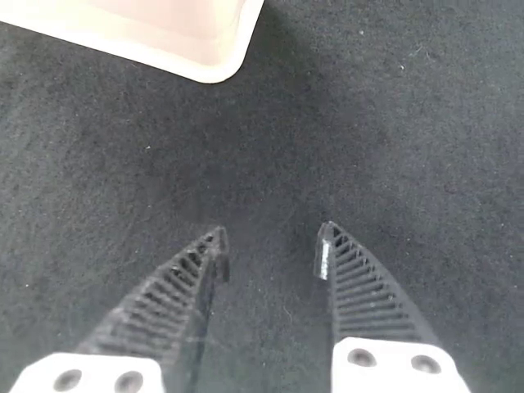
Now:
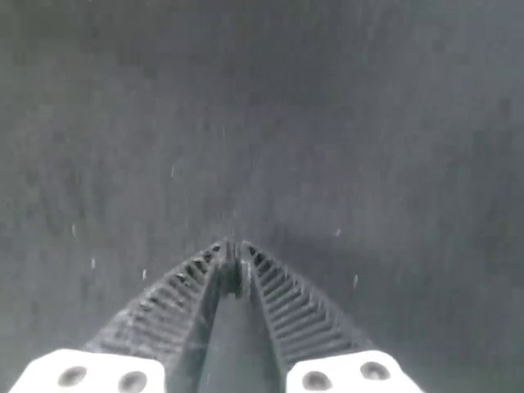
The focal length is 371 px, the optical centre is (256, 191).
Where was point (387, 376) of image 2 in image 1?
on the gripper
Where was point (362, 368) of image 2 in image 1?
on the gripper
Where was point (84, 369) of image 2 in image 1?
on the gripper
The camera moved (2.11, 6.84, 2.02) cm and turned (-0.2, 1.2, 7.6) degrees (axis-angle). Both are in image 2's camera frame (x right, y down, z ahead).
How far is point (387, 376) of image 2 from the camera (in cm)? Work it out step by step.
Same point in image 1: it moves with the camera, so can't triangulate
Depth by eye ~ 7.7 cm
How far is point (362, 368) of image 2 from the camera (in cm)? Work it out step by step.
Same point in image 1: it moves with the camera, so can't triangulate
Depth by eye ~ 7.8 cm
